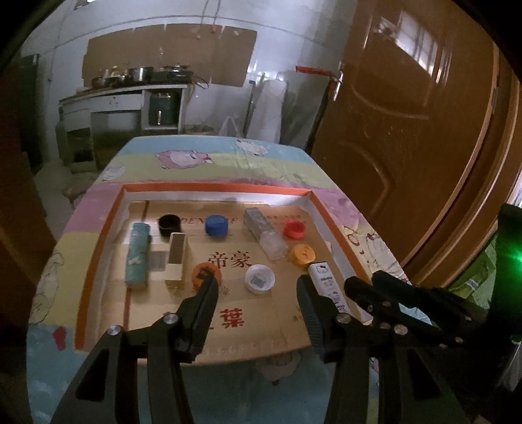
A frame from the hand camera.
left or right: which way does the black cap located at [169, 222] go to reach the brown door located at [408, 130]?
right

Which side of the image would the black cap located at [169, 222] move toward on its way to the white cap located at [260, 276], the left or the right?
right

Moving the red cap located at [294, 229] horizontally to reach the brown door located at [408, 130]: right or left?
right

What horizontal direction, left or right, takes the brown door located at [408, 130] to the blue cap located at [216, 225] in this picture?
left

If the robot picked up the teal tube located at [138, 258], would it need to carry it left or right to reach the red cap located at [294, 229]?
right

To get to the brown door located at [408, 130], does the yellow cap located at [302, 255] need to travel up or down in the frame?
up

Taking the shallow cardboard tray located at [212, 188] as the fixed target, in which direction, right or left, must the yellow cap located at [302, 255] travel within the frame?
left

